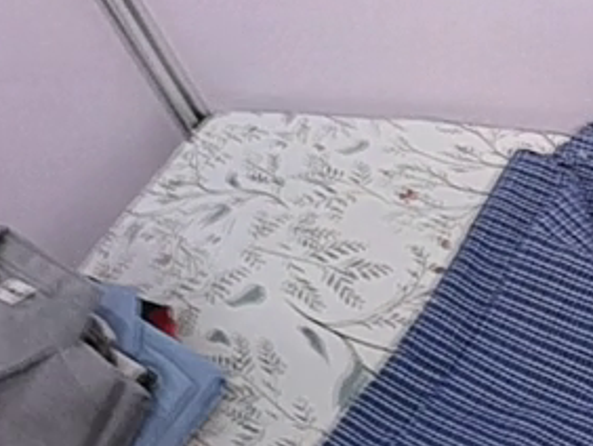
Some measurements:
Q: what depth is the spot at pixel (297, 22) at
(Unit: inches)
A: Approximately 24.3 inches.
Q: Measure the straight-line distance from the spot at pixel (114, 68) to the spot at pixel (297, 22). (Unit: inches)
A: roughly 9.5 inches
Q: Which lies at the greater depth: the spot at pixel (415, 125) or the spot at pixel (114, 68)?
A: It's the spot at pixel (114, 68).
